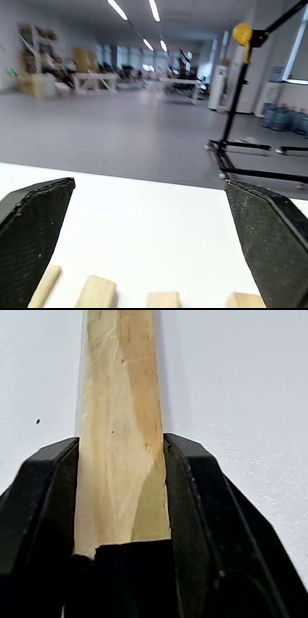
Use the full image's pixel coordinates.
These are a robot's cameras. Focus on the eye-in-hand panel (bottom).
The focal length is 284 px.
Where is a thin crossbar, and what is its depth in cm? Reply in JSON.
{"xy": [120, 349], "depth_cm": 11.3}
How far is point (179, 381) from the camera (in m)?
0.12
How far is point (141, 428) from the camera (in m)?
0.10
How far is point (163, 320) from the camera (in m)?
0.13
